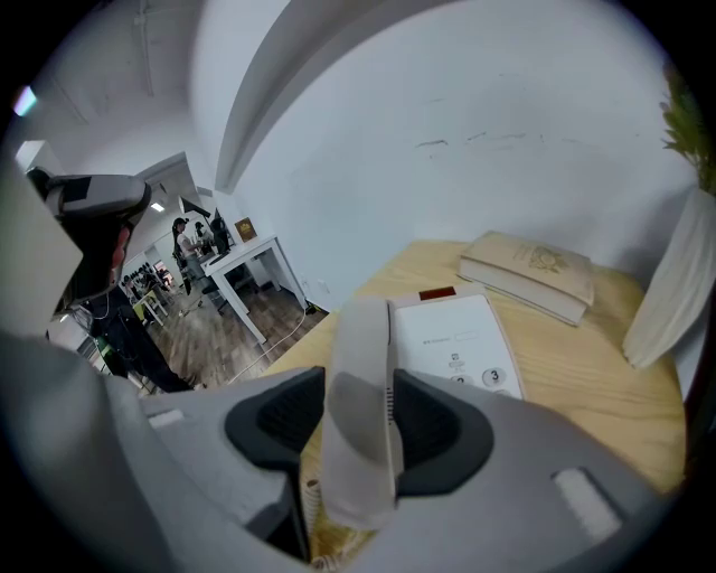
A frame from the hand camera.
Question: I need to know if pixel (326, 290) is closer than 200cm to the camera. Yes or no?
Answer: yes

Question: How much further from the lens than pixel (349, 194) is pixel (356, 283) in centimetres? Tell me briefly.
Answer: It's 30.3cm deeper.

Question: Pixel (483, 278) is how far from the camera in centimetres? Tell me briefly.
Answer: Looks like 25.2cm.

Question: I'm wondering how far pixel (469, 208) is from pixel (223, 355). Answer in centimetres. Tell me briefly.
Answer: Estimated: 225.1cm.

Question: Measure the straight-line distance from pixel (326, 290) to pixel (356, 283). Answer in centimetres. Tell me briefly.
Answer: It's about 39.4cm.

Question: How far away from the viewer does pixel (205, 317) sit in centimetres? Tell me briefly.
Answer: I'd say 231.4cm.

